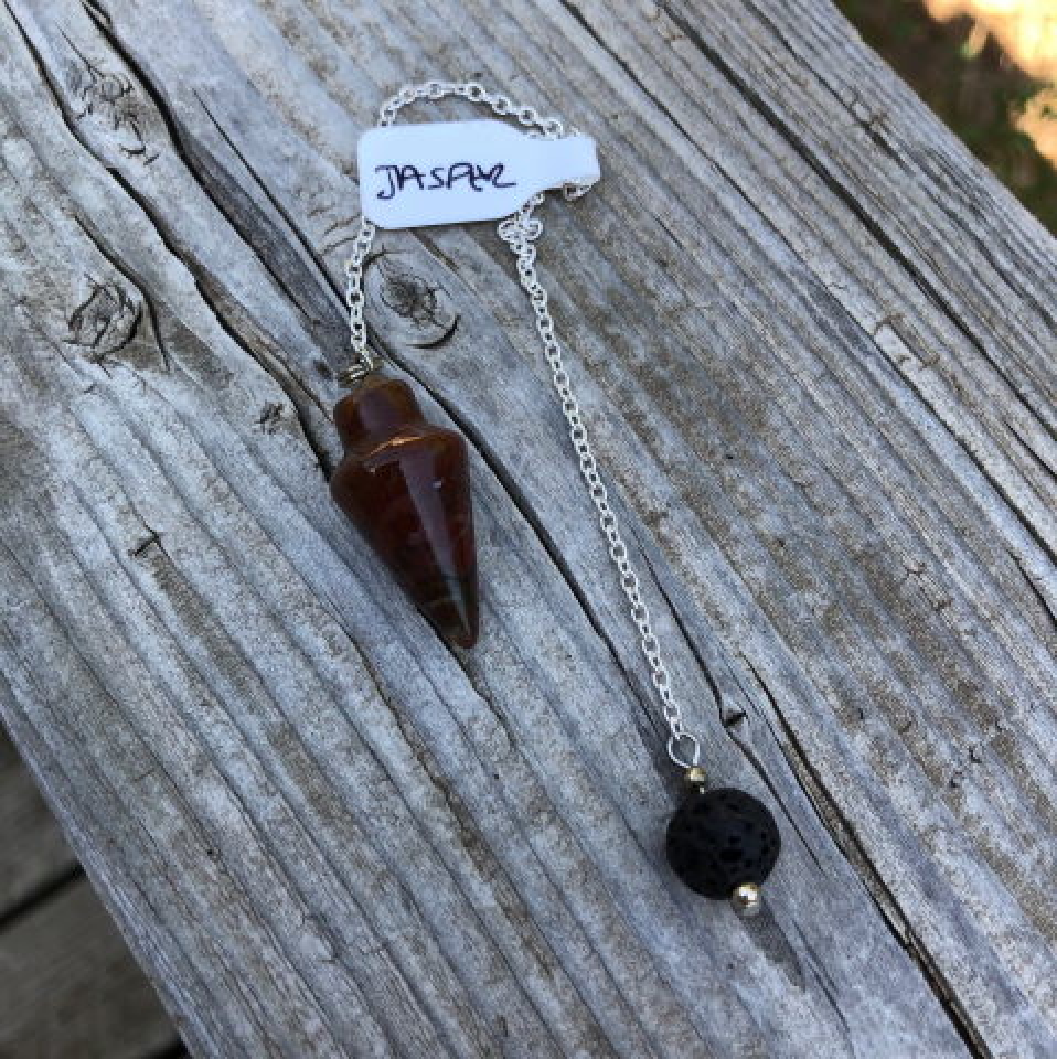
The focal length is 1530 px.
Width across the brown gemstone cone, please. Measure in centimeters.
1.6
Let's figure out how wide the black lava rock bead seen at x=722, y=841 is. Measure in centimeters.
1.4
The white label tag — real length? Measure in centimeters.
3.5
